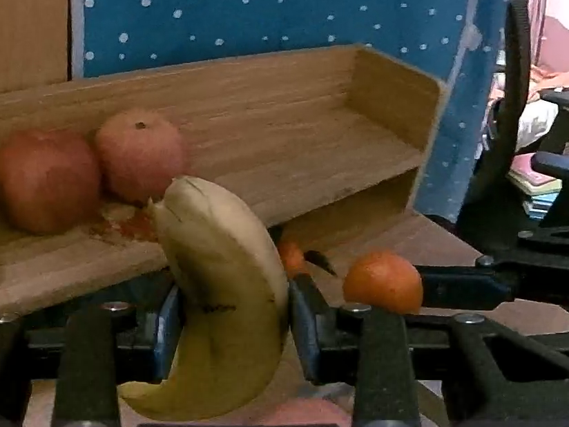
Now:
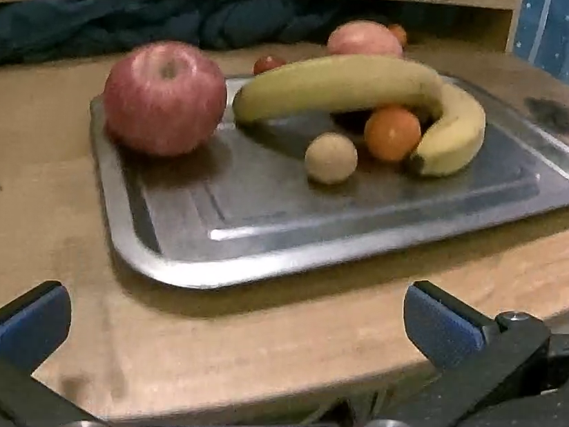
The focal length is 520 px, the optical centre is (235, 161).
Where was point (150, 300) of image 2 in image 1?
out of view
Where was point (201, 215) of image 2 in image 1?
out of view
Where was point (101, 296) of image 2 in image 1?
out of view
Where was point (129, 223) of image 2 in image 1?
out of view
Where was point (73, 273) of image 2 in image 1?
out of view
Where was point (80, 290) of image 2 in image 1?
out of view
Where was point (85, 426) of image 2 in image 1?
on the gripper
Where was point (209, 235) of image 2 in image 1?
out of view
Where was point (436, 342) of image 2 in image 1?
on the gripper
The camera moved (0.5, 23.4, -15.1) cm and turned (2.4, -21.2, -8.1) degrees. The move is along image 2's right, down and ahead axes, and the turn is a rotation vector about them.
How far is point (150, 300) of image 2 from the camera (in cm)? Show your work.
In image 1: out of view, so can't triangulate
Depth ≈ 18.8 cm
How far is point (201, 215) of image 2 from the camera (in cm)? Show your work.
In image 1: out of view, so can't triangulate
Depth ≈ 24.0 cm
